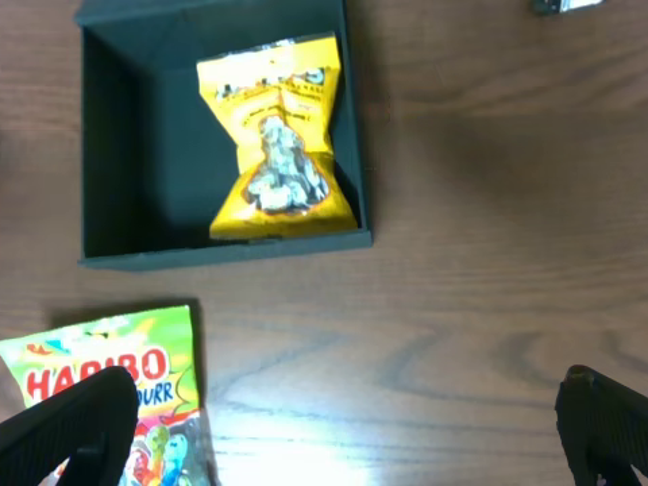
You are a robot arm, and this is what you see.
Is the packet at [267, 85] on the gripper's right or left side?
left

Give me the depth of the packet at [267, 85]. Measure in inches. Round it.
13in

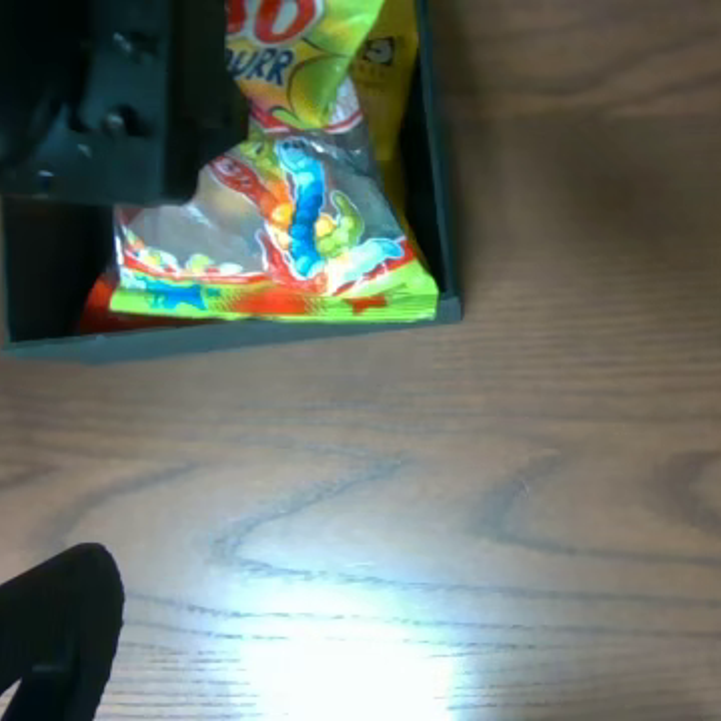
Is the box at [57, 237] on the gripper's right or left side?
left

Give me the depth of the box at [57, 237]. Measure in inches. Round it.
13in

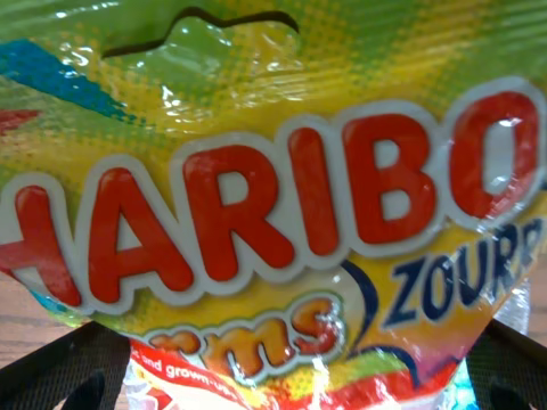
Give me the depth of the gummy packet at [262, 177]. Measure in inches. Round it.
2in

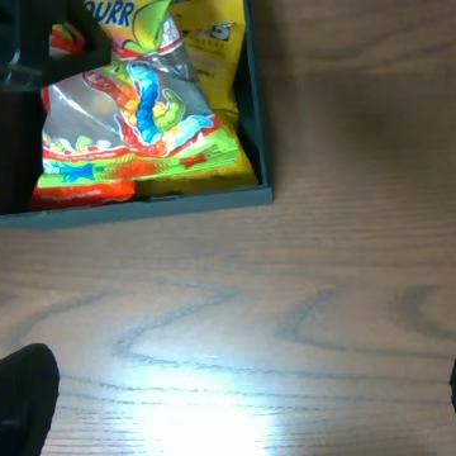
Give me the depth of the box at [14, 114]. Measure in inches. Round it.
13in

